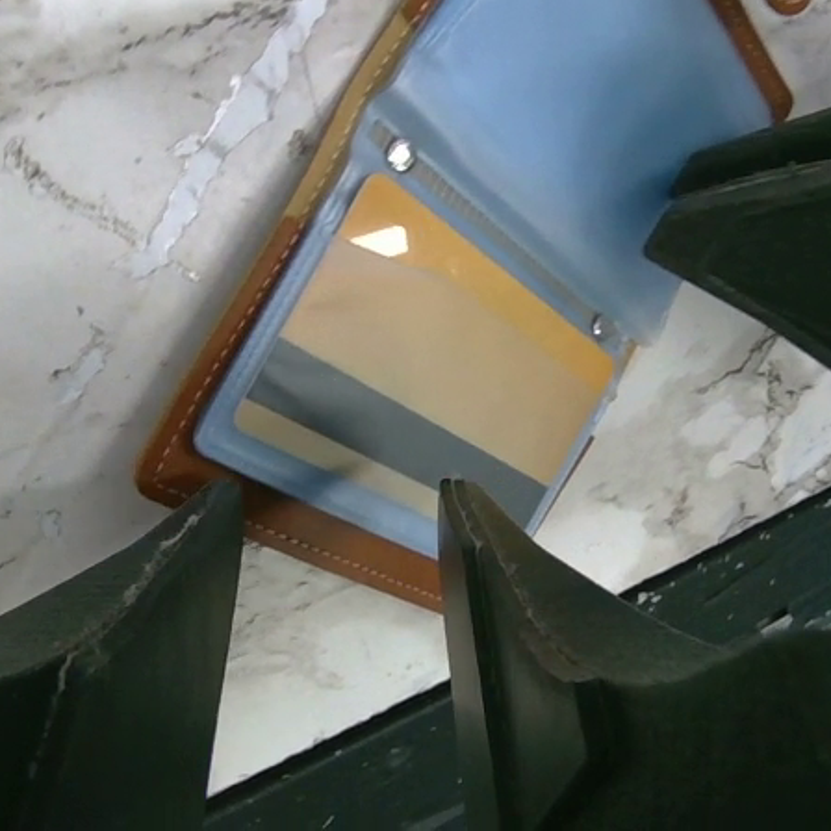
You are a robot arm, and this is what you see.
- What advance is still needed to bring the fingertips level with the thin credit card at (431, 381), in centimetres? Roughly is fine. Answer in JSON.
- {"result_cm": 3}
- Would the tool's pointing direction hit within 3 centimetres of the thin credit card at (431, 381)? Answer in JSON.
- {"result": true}
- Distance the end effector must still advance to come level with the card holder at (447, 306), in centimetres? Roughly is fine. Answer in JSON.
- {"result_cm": 4}
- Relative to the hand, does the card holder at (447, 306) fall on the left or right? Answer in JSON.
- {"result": "right"}
